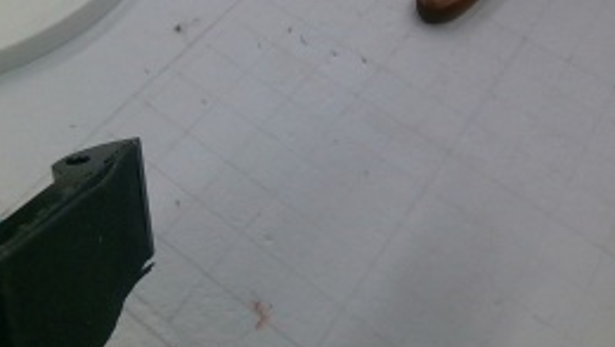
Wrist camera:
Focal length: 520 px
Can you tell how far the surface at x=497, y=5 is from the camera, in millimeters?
253 mm.

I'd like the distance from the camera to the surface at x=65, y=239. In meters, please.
0.072 m.

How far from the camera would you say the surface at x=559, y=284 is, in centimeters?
19.3 cm.

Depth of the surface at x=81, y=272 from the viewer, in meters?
0.076 m.

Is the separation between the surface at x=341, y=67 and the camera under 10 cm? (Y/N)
N.

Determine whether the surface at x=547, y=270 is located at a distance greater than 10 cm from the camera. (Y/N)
Y.

